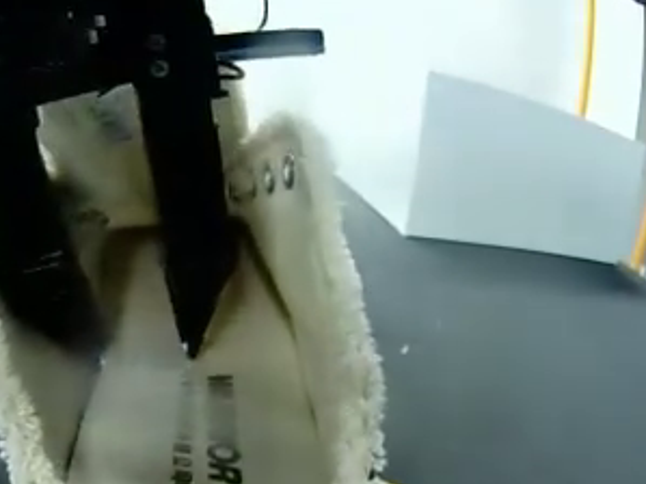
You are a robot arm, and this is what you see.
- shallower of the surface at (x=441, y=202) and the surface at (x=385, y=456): surface at (x=385, y=456)
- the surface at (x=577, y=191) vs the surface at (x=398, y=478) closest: surface at (x=398, y=478)
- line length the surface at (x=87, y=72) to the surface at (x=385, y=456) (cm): 15.2
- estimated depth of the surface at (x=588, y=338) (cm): 26.8
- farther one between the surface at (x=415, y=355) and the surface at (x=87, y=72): surface at (x=415, y=355)
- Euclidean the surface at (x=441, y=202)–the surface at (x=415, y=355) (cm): 19.9
